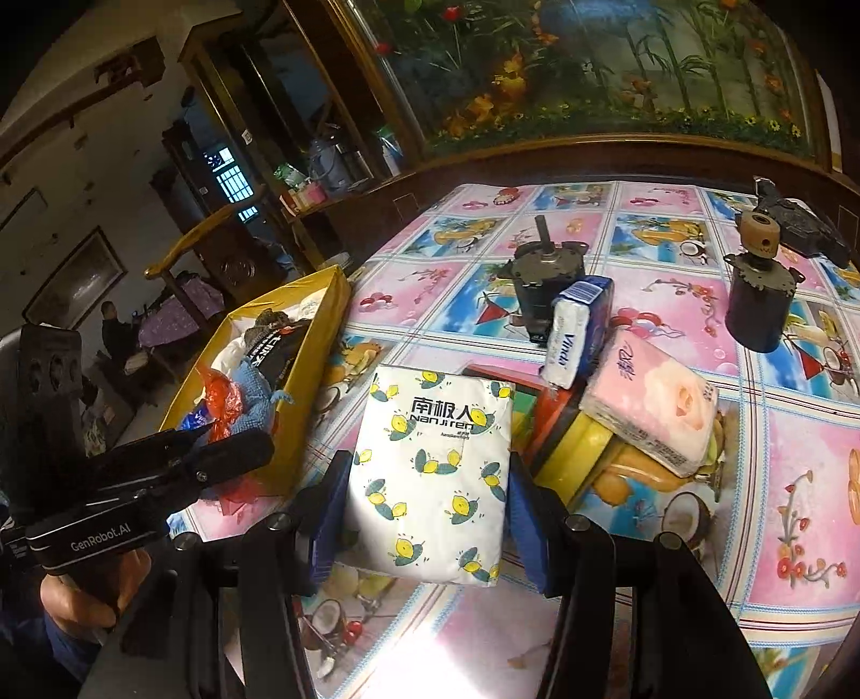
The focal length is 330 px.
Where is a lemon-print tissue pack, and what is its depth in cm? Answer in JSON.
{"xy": [435, 473], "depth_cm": 10.1}
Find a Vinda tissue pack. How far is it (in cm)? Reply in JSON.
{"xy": [569, 334], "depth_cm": 16.5}
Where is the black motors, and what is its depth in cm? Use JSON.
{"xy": [537, 290], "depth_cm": 21.8}
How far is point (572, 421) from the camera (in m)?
0.174
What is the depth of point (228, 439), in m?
0.132
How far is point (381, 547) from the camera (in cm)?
9.6
